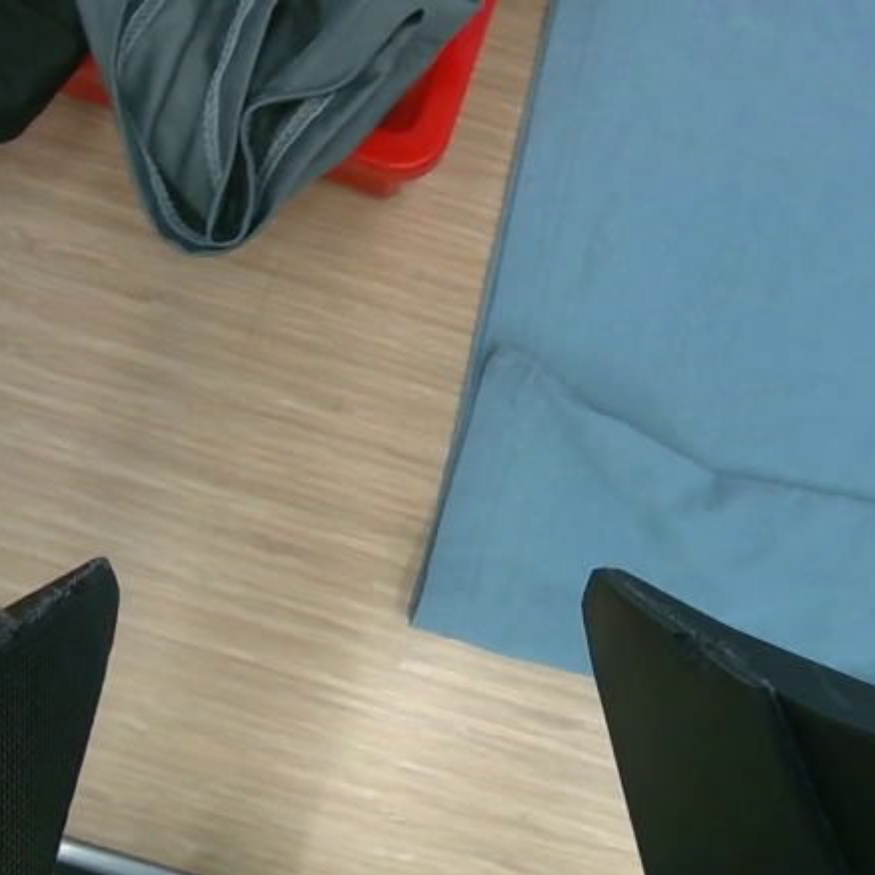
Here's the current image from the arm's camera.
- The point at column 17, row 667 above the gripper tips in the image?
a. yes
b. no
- b
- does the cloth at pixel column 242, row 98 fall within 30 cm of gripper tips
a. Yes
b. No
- a
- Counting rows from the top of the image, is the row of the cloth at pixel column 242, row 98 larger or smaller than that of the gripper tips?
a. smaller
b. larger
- a
